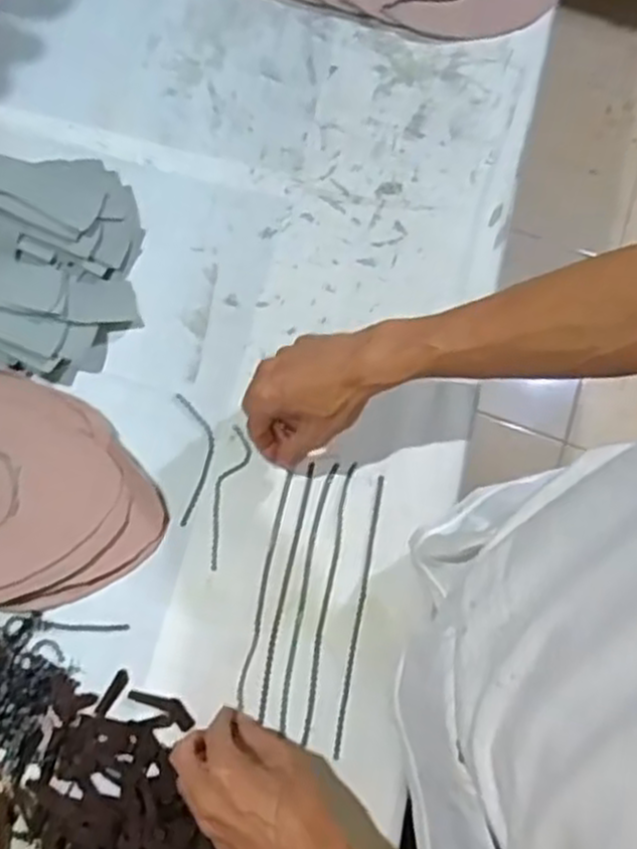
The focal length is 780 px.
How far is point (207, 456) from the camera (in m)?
0.703
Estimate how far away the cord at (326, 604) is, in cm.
66.0
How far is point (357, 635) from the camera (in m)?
0.648
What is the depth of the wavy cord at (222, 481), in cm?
68.2
